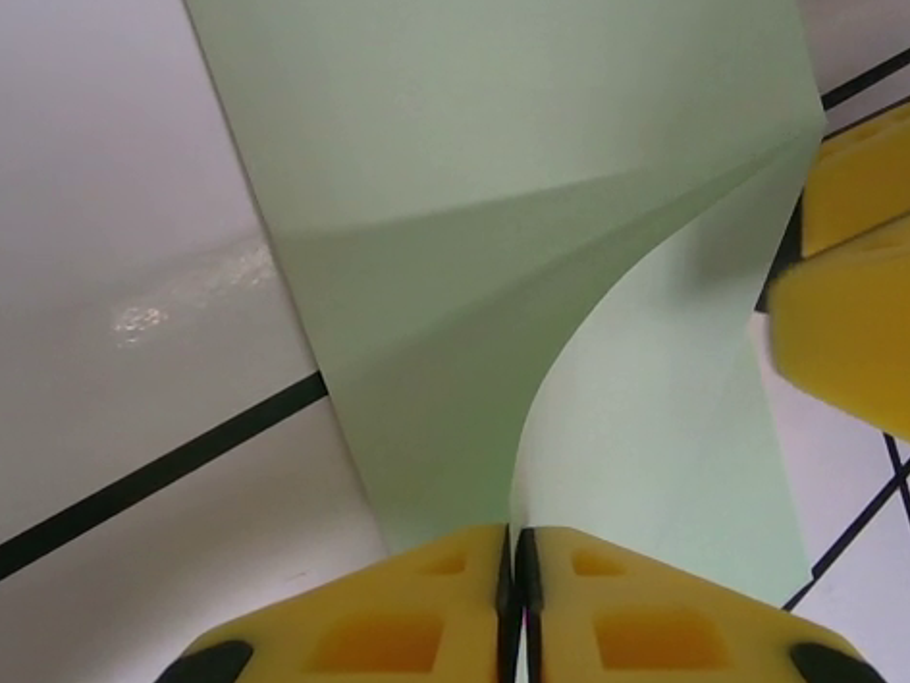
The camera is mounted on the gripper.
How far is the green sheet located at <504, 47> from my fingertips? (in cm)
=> roughly 8.7cm
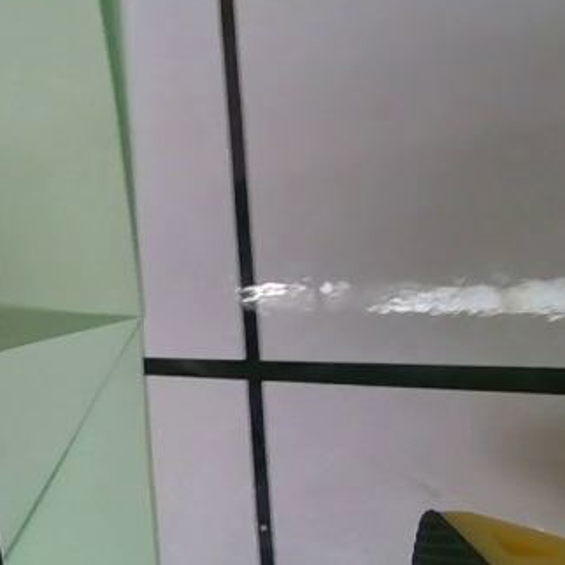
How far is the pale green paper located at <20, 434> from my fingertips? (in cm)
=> roughly 10.3cm
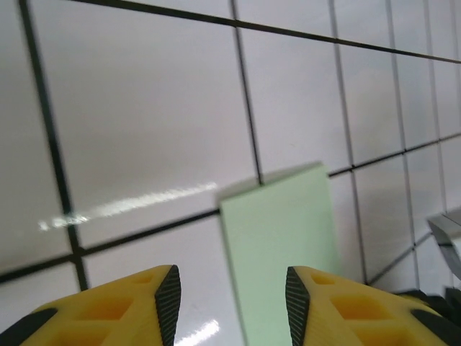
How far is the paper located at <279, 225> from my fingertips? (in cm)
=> roughly 8.7cm
